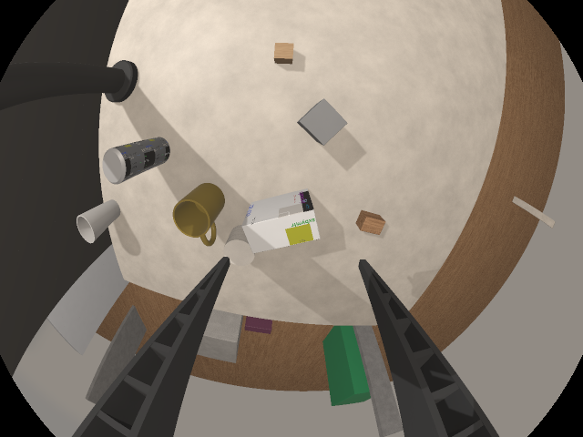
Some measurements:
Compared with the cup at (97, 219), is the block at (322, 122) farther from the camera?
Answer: no
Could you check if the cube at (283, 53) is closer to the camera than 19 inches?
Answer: yes
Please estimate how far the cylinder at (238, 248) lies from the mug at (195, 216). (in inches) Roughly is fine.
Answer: 4 inches
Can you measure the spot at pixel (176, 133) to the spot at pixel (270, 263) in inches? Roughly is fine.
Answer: 13 inches
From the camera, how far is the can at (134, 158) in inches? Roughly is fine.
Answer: 8 inches
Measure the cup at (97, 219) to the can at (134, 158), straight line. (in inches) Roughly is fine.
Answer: 8 inches
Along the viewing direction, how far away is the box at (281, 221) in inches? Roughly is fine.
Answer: 11 inches
